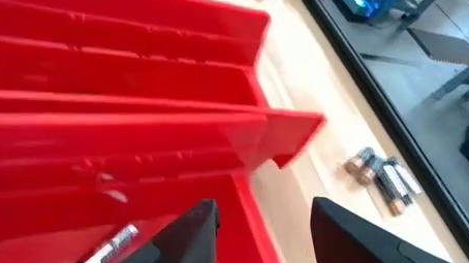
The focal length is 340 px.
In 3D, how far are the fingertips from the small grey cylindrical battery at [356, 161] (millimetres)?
about 283 mm

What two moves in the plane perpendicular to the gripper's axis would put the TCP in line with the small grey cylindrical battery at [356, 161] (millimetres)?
right: 122 mm, then down: 74 mm

